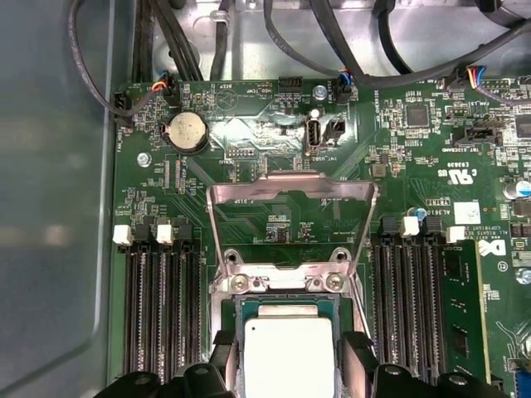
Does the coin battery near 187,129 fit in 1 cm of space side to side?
no

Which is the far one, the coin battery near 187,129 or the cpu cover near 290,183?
the coin battery

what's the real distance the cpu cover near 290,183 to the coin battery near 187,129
8.2 cm

